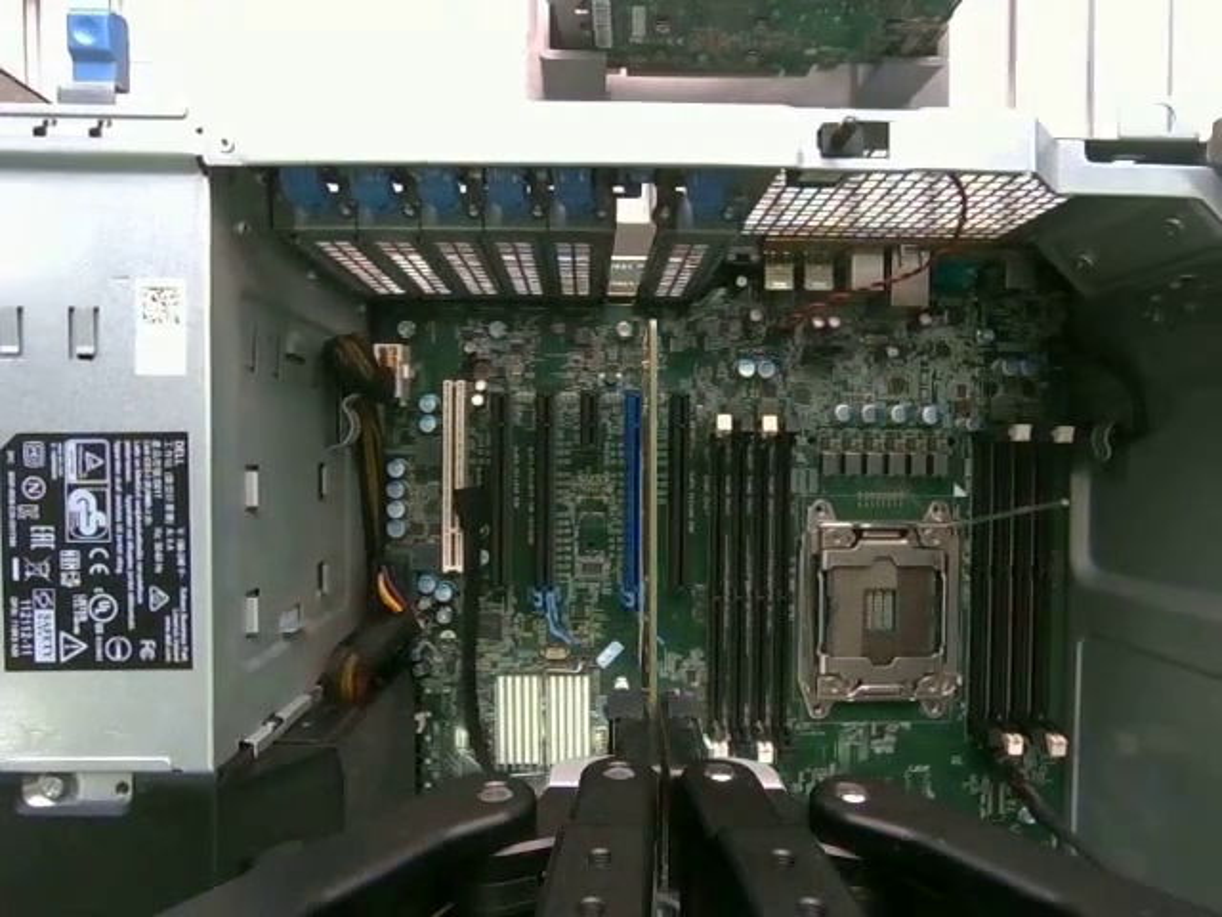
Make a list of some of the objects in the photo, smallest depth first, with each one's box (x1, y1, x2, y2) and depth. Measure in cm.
blue plastic clip: [67, 10, 130, 94]; 20.0 cm
blue plastic clip: [349, 168, 397, 214]; 22.5 cm
blue plastic clip: [277, 166, 332, 212]; 22.5 cm
blue plastic clip: [414, 168, 462, 216]; 22.6 cm
blue plastic clip: [554, 168, 596, 220]; 22.6 cm
blue plastic clip: [485, 168, 531, 218]; 22.6 cm
blue plastic clip: [685, 170, 739, 224]; 22.7 cm
green circuit board: [592, 0, 959, 75]; 31.6 cm
green circuit board: [374, 262, 1064, 827]; 34.9 cm
silver CPU socket: [798, 501, 960, 718]; 35.1 cm

